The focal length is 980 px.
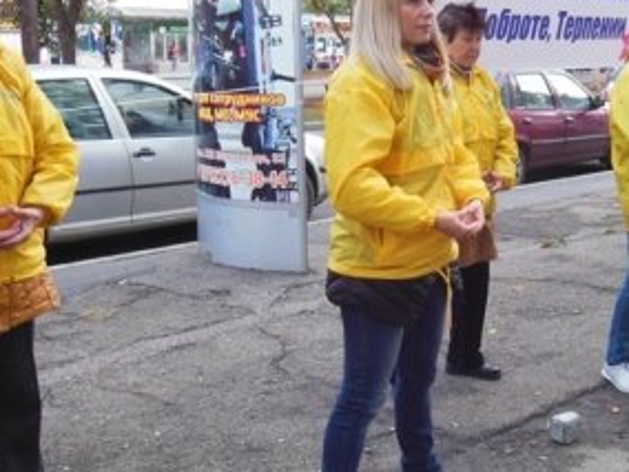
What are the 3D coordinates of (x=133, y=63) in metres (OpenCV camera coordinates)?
(-9.14, -8.88, 51.68)

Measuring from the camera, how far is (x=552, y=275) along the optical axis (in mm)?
6790

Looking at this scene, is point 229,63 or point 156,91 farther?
point 156,91

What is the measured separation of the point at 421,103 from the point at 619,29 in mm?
4595

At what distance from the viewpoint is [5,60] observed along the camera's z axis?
3002 mm

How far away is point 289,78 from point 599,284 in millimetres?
2527

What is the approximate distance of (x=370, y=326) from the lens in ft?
9.50

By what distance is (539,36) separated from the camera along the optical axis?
6.23 meters

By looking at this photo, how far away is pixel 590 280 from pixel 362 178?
4.33m

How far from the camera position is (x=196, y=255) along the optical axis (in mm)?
7715

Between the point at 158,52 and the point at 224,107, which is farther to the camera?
the point at 158,52

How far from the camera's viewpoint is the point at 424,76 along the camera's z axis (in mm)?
2957

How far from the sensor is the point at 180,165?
8.41m

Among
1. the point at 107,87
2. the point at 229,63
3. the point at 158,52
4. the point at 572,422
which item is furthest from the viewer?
the point at 158,52

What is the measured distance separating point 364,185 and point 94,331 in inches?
136

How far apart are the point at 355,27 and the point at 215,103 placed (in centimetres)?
416

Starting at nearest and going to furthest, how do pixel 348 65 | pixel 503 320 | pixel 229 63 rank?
pixel 348 65, pixel 503 320, pixel 229 63

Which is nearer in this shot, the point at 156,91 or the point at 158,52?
the point at 156,91

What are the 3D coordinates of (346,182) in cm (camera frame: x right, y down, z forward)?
(9, -15, 272)

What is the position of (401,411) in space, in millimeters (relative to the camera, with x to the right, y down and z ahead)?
(302, 600, 3333)

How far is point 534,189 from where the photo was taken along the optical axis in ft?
39.1

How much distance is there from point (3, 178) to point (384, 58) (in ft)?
3.70

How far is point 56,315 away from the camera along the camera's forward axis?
616cm
